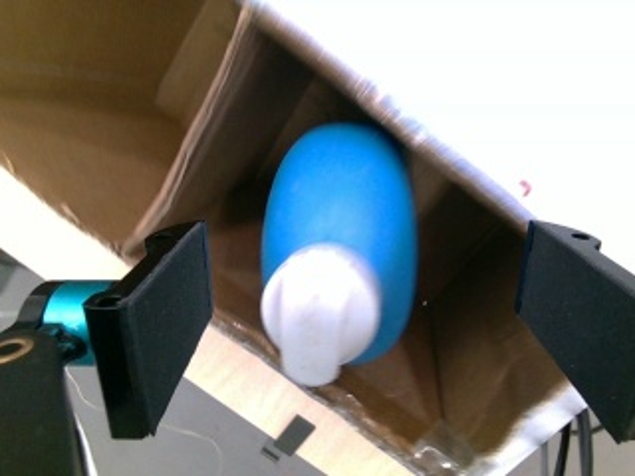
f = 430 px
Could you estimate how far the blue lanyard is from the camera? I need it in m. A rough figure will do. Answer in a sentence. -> I can't see the blue lanyard here.
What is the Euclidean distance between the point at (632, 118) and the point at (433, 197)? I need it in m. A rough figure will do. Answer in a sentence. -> That's roughly 0.13 m.
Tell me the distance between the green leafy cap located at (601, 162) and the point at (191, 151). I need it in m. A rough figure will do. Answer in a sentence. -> There isn't a green leafy cap in this view.
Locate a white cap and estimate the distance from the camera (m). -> (318, 320), 0.12 m
